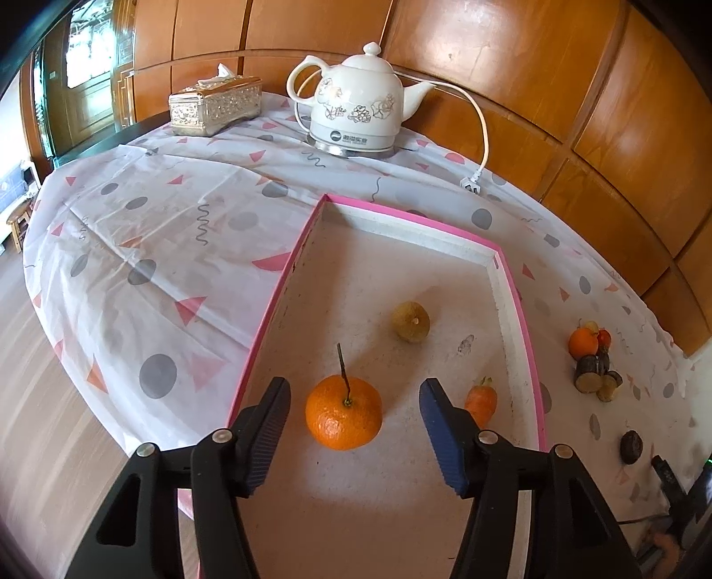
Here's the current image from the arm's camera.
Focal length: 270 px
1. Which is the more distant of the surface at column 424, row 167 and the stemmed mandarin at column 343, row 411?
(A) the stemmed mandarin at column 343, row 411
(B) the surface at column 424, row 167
(B)
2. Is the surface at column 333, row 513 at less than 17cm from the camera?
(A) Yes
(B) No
(A)
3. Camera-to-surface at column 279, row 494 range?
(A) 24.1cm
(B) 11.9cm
(B)
